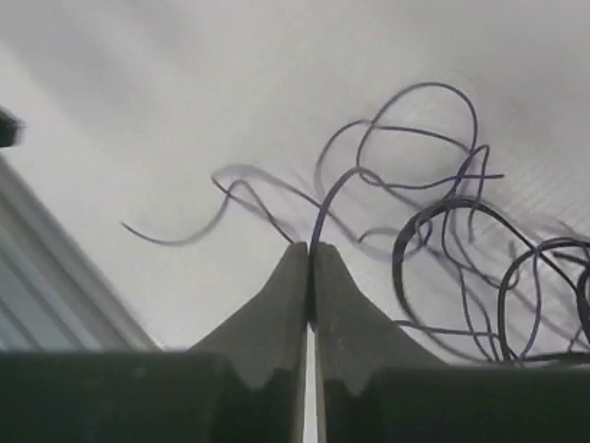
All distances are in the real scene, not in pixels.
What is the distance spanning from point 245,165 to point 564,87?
0.612 feet

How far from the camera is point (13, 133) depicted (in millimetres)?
242

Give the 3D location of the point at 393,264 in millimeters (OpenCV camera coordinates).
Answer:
(58, 25, 331)

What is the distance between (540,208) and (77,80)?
302 mm

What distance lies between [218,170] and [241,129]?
31 millimetres

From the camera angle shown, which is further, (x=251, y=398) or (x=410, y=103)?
(x=410, y=103)

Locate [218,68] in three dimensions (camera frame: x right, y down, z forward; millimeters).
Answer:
(-47, -94, 345)

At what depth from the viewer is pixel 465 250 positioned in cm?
31.8

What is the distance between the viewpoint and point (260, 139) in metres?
0.344

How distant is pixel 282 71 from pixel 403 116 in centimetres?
7.7

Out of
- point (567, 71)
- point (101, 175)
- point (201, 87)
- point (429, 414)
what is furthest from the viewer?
point (101, 175)

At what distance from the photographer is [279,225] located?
1.143 feet

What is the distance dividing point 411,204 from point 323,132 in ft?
0.219

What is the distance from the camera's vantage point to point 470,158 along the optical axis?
31.0cm

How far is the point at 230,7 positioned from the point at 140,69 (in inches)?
2.82

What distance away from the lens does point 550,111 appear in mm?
294

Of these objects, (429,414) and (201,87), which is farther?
(201,87)

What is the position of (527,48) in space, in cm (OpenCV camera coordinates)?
(12.4, -9.3, 29.3)

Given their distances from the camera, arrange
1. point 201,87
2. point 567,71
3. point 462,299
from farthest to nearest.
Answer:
point 201,87 > point 462,299 > point 567,71

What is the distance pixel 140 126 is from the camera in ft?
1.202

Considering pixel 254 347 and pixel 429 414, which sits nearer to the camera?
pixel 429 414

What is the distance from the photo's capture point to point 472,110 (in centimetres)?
30.6

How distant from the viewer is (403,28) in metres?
0.310
